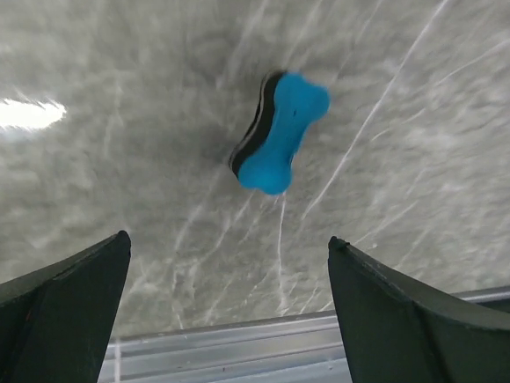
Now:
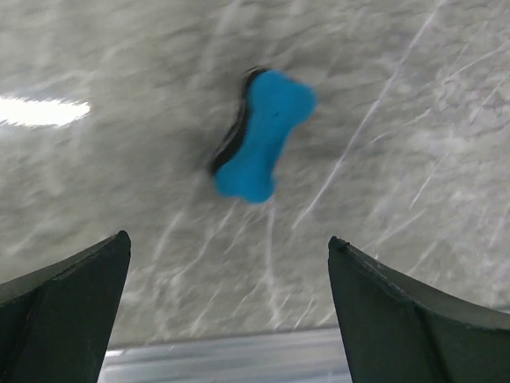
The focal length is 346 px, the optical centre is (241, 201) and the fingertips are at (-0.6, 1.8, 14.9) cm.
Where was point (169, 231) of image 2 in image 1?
[189, 223]
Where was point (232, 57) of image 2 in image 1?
[254, 61]
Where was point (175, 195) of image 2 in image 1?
[196, 188]
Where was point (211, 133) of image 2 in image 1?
[232, 130]
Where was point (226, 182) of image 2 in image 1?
[247, 176]
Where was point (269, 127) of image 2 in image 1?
[288, 124]
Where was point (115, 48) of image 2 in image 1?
[150, 50]
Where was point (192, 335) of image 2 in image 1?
[205, 324]
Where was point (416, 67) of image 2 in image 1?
[413, 71]
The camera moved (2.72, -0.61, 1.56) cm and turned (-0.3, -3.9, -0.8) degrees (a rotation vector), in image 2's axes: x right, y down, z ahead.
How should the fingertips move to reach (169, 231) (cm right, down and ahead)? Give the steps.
Match in image 1: (189, 223)
Lens distortion: small
With the camera's turn undone = (189, 223) rotated by (0.3, 3.9, 0.8) degrees = (213, 220)
Shift in x = 213 − 169 = 44 px
Pixels from centre = 213 − 241 = -28 px
Depth = (focal length × move right − pixels from centre × move ahead) / shift = (346 × 2.72 − (-28) × 1.56) / 44 = (941.12 − (-43.68)) / 44 = 984.8 / 44 = 22.4 cm
Right of the camera = (x − centre x) × depth / focal length = (169 − 241) × 22.4 / 346 = -4.7 cm
Down from the camera = (y − centre y) × depth / focal length = (231 − 201) × 22.4 / 346 = 1.9 cm
From the fingertips = (right, down, depth) − fingertips = (-4.7, 1.9, 22.4) − (-0.6, 1.8, 14.9) = (-4.1, 0.1, 7.5) cm
Between the fingers? no
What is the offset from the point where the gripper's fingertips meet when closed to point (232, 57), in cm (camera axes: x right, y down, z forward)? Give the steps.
Match in image 1: (254, 61)
Lens distortion: small
With the camera's turn undone = (254, 61) rotated by (0.3, 3.9, 0.8) degrees = (280, 59)
Shift in x = 280 − 232 = 48 px
Pixels from centre = 280 − 241 = 39 px
Depth = (focal length × move right − pixels from centre × move ahead) / shift = (346 × 2.72 − 39 × 1.56) / 48 = (941.12 − 60.84) / 48 = 880.28 / 48 = 18.3 cm
Right of the camera = (x − centre x) × depth / focal length = (232 − 241) × 18.3 / 346 = -0.5 cm
Down from the camera = (y − centre y) × depth / focal length = (57 − 201) × 18.3 / 346 = -7.6 cm
From the fingertips = (right, down, depth) − fingertips = (-0.5, -7.6, 18.3) − (-0.6, 1.8, 14.9) = (0.1, -9.4, 3.4) cm
Between the fingers? no
